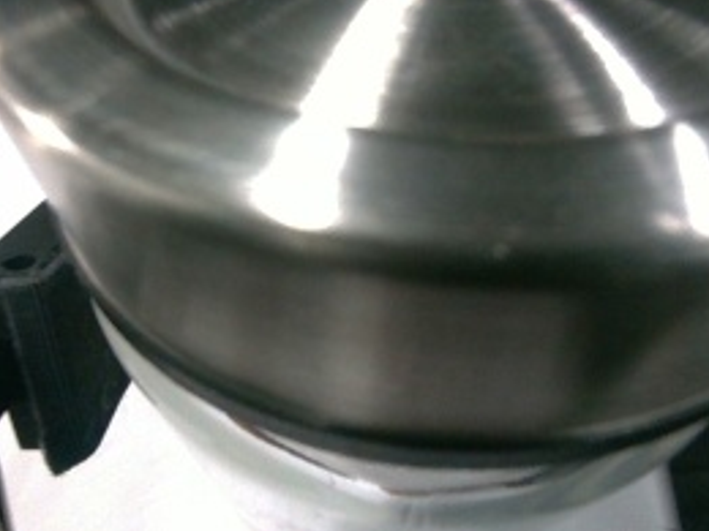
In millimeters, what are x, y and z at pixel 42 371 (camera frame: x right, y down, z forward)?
(-41, 14, 77)

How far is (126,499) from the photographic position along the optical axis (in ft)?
0.606

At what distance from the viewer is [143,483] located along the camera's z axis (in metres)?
0.187

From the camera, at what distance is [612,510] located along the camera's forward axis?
0.604 ft

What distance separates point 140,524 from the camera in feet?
0.594

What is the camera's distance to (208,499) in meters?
0.185

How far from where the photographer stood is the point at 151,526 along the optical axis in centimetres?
18.1

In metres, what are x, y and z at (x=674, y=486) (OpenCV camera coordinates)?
(0.101, 0.070, 0.188)

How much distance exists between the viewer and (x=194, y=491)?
18.6 cm

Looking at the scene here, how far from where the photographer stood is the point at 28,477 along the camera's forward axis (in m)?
0.187

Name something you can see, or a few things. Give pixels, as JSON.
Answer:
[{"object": "lid", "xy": [434, 191]}]
